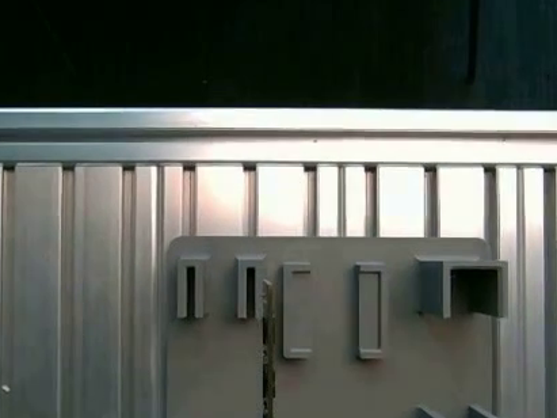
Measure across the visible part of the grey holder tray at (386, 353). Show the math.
Physical span: about 20.7 cm
Edge pixels: (168, 381), (491, 384)
Span in pixels = sqrt((491 - 168)^2 + (384 - 381)^2) = 323 px
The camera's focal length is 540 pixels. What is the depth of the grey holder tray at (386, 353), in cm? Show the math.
Distance = focal length * physical span / span in pixels = 540 * 20.7 / 323 = 34.6 cm
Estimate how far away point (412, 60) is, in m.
1.17
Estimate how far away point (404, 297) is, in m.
0.34
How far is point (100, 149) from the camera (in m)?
0.35
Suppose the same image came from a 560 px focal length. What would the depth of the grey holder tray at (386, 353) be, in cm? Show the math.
Distance = focal length * physical span / span in pixels = 560 * 20.7 / 323 = 35.9 cm
